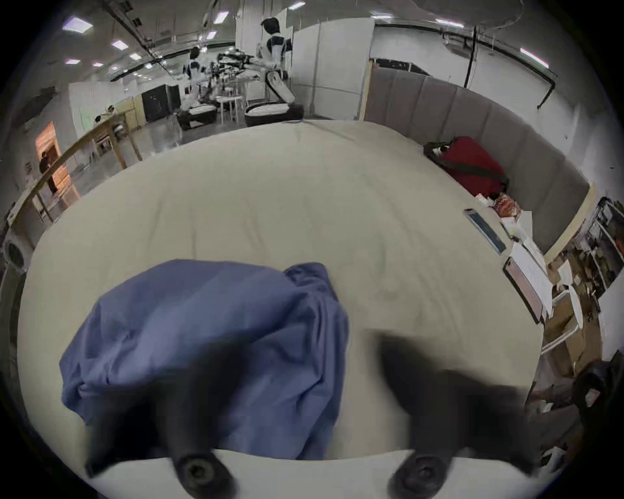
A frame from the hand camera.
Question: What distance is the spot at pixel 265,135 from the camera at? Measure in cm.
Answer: 55.3 centimetres

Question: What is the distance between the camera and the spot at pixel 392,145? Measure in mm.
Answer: 588 millimetres

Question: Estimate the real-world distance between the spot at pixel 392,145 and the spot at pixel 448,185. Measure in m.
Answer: 0.277 metres

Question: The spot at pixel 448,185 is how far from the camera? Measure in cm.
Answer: 43.4 centimetres

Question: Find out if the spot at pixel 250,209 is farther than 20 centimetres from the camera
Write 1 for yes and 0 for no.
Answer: 1

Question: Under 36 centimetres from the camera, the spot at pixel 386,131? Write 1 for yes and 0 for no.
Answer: 0

